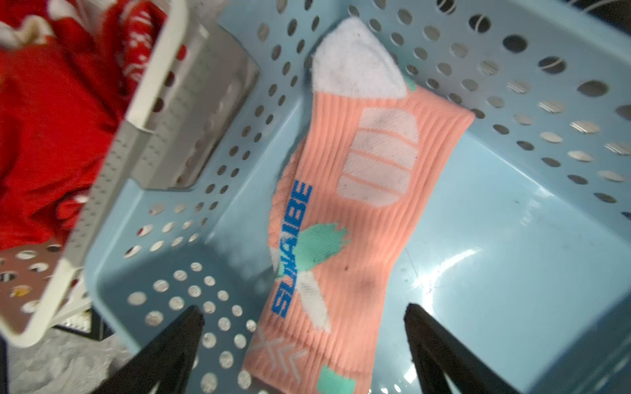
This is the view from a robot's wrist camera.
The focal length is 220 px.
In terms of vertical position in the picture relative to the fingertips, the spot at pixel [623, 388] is further down.
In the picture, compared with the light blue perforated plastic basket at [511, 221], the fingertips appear lower.
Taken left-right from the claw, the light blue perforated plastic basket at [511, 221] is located 13cm right.
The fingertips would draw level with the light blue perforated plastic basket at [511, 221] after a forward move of 6cm.
